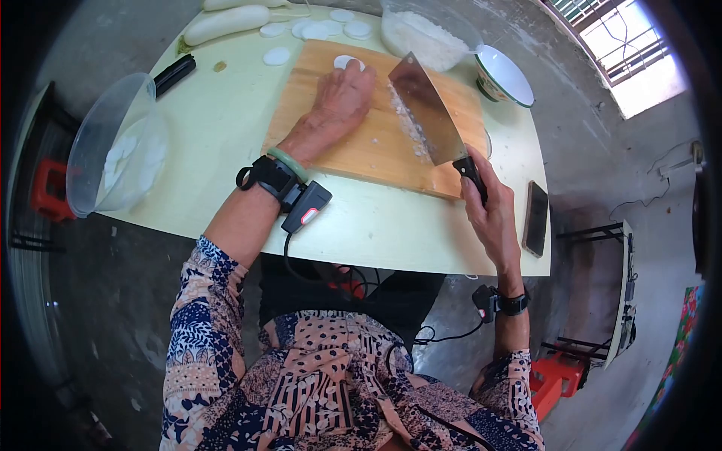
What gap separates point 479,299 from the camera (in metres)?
0.310

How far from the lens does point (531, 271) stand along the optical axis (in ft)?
1.273

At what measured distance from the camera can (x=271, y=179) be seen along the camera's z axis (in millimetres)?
243

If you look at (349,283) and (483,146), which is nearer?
(483,146)

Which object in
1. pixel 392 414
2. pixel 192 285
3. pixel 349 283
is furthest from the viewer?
pixel 349 283

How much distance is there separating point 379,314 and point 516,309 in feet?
0.943

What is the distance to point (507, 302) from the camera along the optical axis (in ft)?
0.954

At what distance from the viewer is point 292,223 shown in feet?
0.885

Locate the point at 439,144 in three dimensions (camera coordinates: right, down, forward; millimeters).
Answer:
(135, -128, 356)

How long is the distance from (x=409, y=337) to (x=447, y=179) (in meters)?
0.352

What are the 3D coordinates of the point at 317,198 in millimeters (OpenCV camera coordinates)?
(-51, -28, 278)

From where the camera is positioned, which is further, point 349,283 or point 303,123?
point 349,283

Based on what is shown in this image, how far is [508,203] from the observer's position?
252 mm

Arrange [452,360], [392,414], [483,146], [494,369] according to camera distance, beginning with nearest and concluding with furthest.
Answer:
[392,414] < [494,369] < [483,146] < [452,360]

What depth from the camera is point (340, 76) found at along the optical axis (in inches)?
10.35

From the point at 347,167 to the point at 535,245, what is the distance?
0.502 meters

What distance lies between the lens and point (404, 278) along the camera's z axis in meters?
0.588

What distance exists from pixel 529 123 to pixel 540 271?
40.6 cm

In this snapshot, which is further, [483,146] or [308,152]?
[483,146]

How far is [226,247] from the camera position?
22.7 cm

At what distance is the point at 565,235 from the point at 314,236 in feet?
8.307

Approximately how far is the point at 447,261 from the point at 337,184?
0.678 feet

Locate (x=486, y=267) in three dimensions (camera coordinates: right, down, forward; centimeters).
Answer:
(22.8, 8.3, 36.5)
